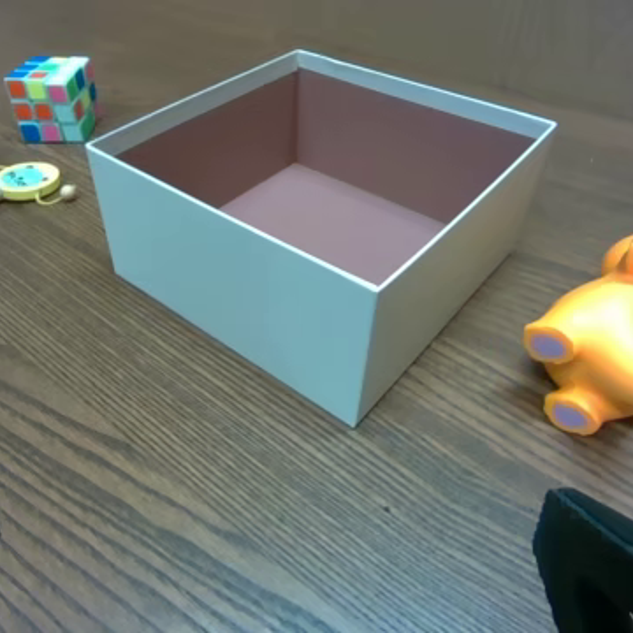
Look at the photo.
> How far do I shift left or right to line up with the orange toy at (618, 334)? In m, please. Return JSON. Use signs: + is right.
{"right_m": 0.157}
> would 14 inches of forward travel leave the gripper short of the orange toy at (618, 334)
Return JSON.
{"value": false}
